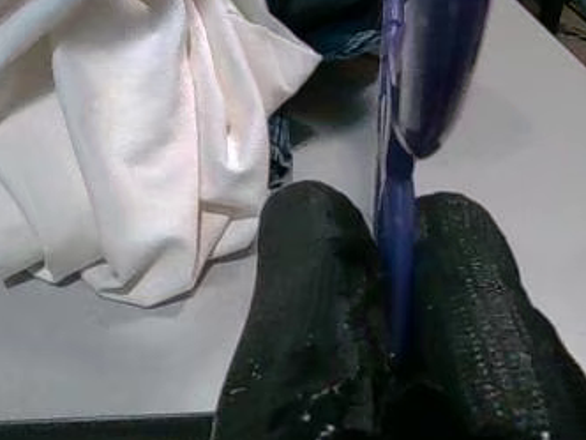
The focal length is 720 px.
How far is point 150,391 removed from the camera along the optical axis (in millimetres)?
211

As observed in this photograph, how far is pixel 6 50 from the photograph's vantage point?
0.734ft

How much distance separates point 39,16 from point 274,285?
0.184m

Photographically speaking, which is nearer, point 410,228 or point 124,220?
point 410,228

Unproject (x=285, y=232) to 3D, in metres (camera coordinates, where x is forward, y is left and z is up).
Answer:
(0.078, 0.001, -0.001)

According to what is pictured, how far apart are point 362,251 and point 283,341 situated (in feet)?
0.049

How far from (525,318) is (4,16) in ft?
0.702

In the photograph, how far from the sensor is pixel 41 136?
0.230 meters

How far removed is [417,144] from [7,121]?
0.202 meters

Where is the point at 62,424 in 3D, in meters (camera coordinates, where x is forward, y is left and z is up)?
(0.201, 0.062, -0.055)

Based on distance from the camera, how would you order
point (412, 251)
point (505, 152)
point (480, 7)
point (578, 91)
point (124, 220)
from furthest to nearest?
point (578, 91) → point (505, 152) → point (124, 220) → point (412, 251) → point (480, 7)

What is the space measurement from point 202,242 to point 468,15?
197 mm

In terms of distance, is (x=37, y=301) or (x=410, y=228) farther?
(x=37, y=301)

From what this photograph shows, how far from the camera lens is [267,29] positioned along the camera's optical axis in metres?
0.293

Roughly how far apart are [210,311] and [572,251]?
0.158 m

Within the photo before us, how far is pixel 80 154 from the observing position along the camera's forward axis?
0.757 ft

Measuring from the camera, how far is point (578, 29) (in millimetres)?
1110

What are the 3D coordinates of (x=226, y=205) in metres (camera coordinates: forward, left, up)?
(0.245, 0.022, 0.005)

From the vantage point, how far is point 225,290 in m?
0.245

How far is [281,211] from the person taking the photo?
8.2cm

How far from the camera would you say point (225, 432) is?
0.062 meters

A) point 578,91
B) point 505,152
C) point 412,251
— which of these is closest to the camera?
point 412,251

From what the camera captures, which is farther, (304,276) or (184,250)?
(184,250)
